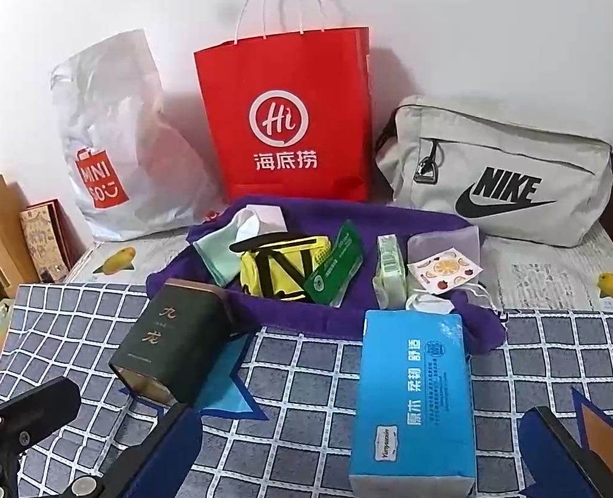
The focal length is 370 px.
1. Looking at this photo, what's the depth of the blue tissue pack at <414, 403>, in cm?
The distance between the lens and the blue tissue pack at <414, 403> is 24.3 centimeters.
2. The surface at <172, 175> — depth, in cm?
The distance between the lens and the surface at <172, 175> is 54.0 centimeters.
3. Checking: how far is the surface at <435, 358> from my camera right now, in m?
From where the picture was taken, the surface at <435, 358> is about 0.273 meters away.
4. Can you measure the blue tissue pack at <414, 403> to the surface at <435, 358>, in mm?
The blue tissue pack at <414, 403> and the surface at <435, 358> sit about 46 millimeters from each other.
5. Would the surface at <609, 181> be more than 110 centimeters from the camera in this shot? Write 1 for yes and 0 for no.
0
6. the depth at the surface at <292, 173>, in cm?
Seen from the camera, the surface at <292, 173> lies at a depth of 55.1 centimeters.
